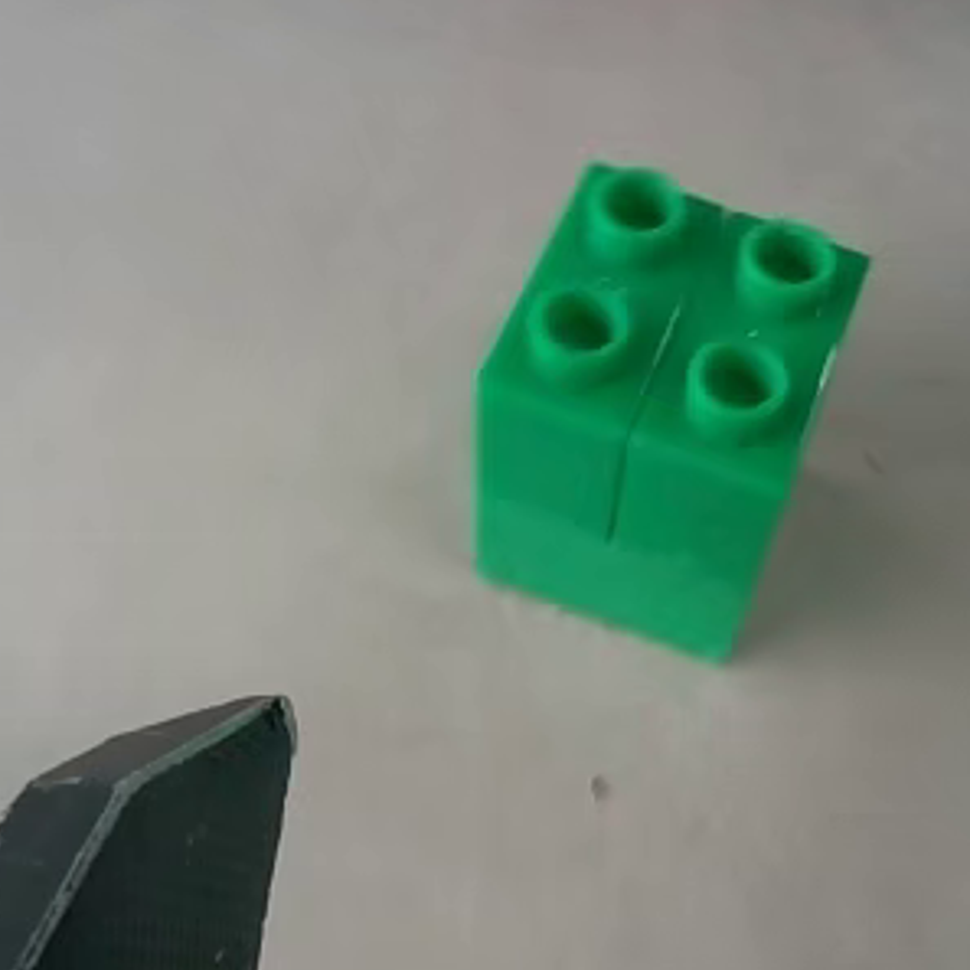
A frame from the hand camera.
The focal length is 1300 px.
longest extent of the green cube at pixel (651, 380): 1.8 inches.
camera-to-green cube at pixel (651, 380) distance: 4.9 inches.
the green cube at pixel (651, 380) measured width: 1.2 inches.
